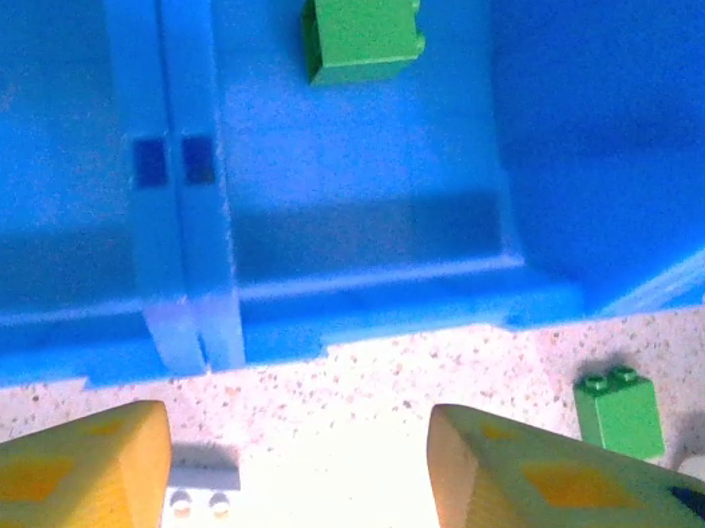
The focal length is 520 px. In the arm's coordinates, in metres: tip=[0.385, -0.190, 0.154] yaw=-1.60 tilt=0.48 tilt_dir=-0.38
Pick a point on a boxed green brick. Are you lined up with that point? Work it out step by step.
Boxed green brick: at (361, 30)
Where the gripper would land: (254, 335)
Error right in the picture ≈ 0.042 m
Error up in the picture ≈ 0.112 m
Picture right, in the arm's axes = (cos(yaw), sin(yaw)) = (cos(-1.60), sin(-1.60)) = (-0.029, -1.000)
Picture up, in the arm's axes = (-sin(yaw), cos(yaw)) = (1.000, -0.029)
Move = error right × picture right + error up × picture up = 0.042 × (-0.029, -1.000) + 0.112 × (1.000, -0.029) = (0.111, -0.045) m
New position = tip + move = (0.385, -0.190) + (0.111, -0.045) = (0.496, -0.235) m
Length of the move = √(0.111² + (-0.045)²) = 0.120 m
Lined up (within 0.02 m)? 0.120 ≥ 0.02, so no
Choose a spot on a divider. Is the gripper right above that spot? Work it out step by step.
Divider: at (183, 187)
Where the gripper would land: (254, 335)
Error right in the picture ≈ -0.021 m
Error up in the picture ≈ 0.045 m
Picture right, in the arm's axes = (cos(yaw), sin(yaw)) = (cos(-1.60), sin(-1.60)) = (-0.029, -1.000)
Picture up, in the arm's axes = (-sin(yaw), cos(yaw)) = (1.000, -0.029)
Move = error right × picture right + error up × picture up = -0.021 × (-0.029, -1.000) + 0.045 × (1.000, -0.029) = (0.046, 0.020) m
New position = tip + move = (0.385, -0.190) + (0.046, 0.020) = (0.431, -0.170) m
Length of the move = √(0.046² + 0.020²) = 0.050 m
Lined up (within 0.02 m)? 0.050 ≥ 0.02, so no
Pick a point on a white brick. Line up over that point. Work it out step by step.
White brick: at (197, 515)
Where the gripper would land: (254, 335)
Error right in the picture ≈ -0.020 m
Error up in the picture ≈ -0.083 m
Picture right, in the arm's axes = (cos(yaw), sin(yaw)) = (cos(-1.60), sin(-1.60)) = (-0.029, -1.000)
Picture up, in the arm's axes = (-sin(yaw), cos(yaw)) = (1.000, -0.029)
Move = error right × picture right + error up × picture up = -0.020 × (-0.029, -1.000) + (-0.083) × (1.000, -0.029) = (-0.082, 0.022) m
New position = tip + move = (0.385, -0.190) + (-0.082, 0.022) = (0.303, -0.168) m
Length of the move = √((-0.082)² + 0.022²) = 0.085 m
Lined up to begin with (within 0.02 m)? 0.085 ≥ 0.02, so no
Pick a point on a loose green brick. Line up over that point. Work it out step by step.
Loose green brick: at (618, 411)
Where the gripper would land: (254, 335)
Error right in the picture ≈ 0.176 m
Error up in the picture ≈ -0.049 m
Picture right, in the arm's axes = (cos(yaw), sin(yaw)) = (cos(-1.60), sin(-1.60)) = (-0.029, -1.000)
Picture up, in the arm's axes = (-sin(yaw), cos(yaw)) = (1.000, -0.029)
Move = error right × picture right + error up × picture up = 0.176 × (-0.029, -1.000) + (-0.049) × (1.000, -0.029) = (-0.054, -0.175) m
New position = tip + move = (0.385, -0.190) + (-0.054, -0.175) = (0.331, -0.365) m
Length of the move = √((-0.054)² + (-0.175)²) = 0.183 m
Lined up to begin with (within 0.02 m)? 0.183 ≥ 0.02, so no
